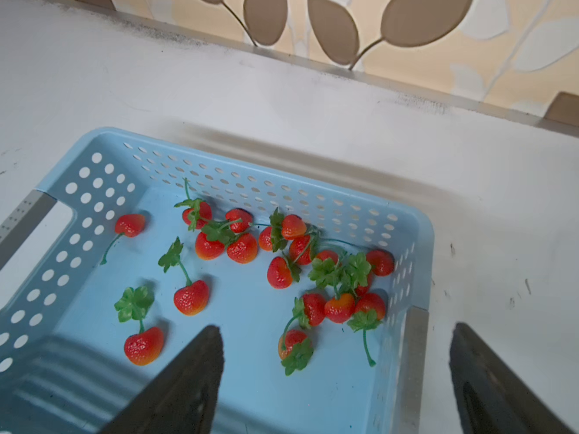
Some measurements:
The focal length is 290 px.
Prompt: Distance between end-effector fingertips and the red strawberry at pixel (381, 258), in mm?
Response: Looks like 179 millimetres.

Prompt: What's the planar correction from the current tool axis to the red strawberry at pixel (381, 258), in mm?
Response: Aligning the claw with the red strawberry at pixel (381, 258) in the gripper's frame takes 48 millimetres right and 92 millimetres down.

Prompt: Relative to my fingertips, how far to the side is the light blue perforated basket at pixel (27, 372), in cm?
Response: 24 centimetres left to line up with the light blue perforated basket at pixel (27, 372).

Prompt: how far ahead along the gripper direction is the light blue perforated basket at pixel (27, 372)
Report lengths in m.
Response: I'd say 0.08 metres.

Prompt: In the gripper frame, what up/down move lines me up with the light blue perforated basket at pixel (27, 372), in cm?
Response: For the arm to point straight at the light blue perforated basket at pixel (27, 372), its up/down shift in the end effector's frame is 15 centimetres down.

